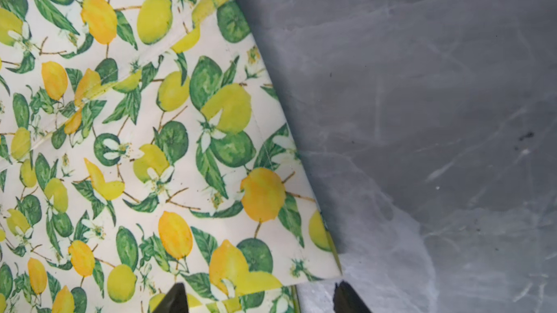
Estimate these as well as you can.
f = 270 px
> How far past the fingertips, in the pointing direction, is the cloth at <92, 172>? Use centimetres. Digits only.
8.3
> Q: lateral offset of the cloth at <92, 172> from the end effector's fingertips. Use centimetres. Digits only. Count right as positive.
-10.8
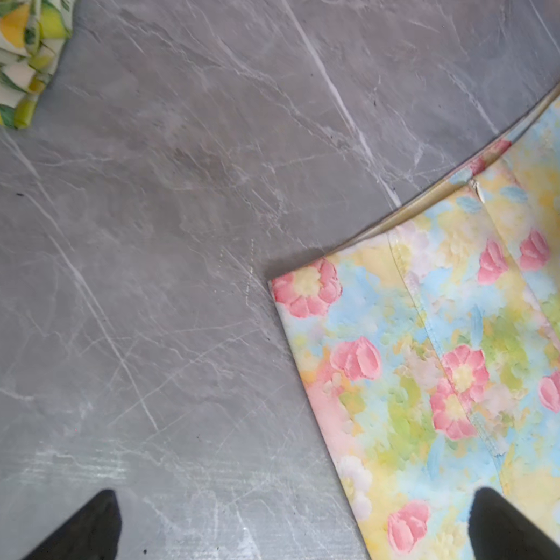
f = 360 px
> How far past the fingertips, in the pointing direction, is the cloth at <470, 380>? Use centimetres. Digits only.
16.2
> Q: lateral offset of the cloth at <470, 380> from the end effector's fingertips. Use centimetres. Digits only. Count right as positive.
+13.2
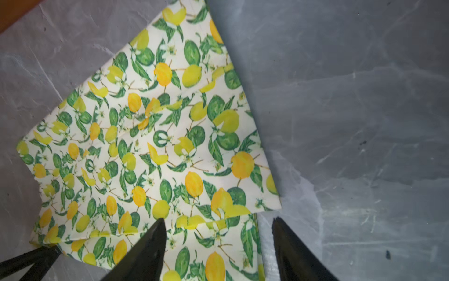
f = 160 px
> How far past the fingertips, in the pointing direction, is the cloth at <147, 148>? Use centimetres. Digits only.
9.5
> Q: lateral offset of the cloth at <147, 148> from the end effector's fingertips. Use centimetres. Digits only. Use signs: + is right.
-8.5
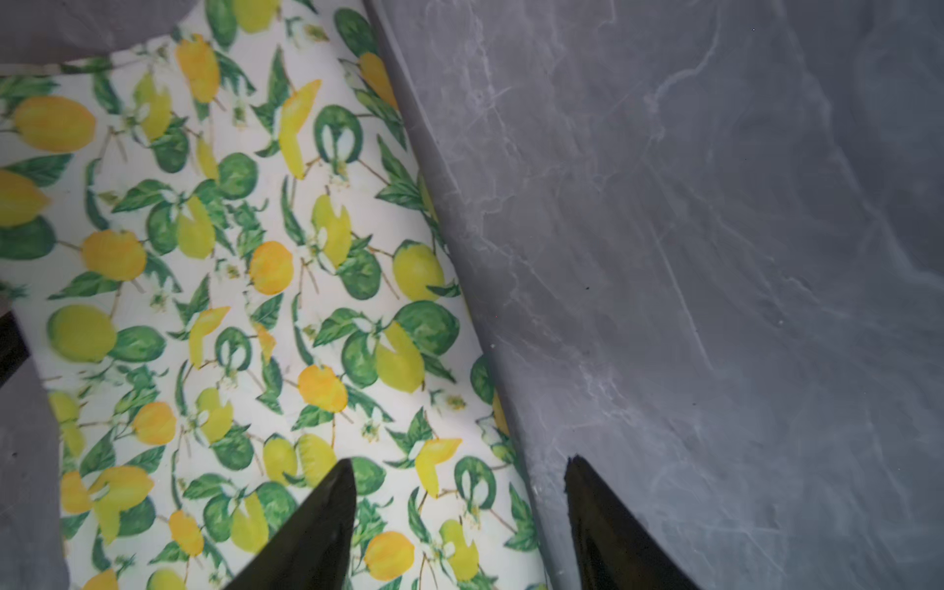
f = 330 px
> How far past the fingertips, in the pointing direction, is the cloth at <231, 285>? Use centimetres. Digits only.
7.4
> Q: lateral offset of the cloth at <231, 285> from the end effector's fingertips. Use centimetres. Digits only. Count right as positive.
-10.8
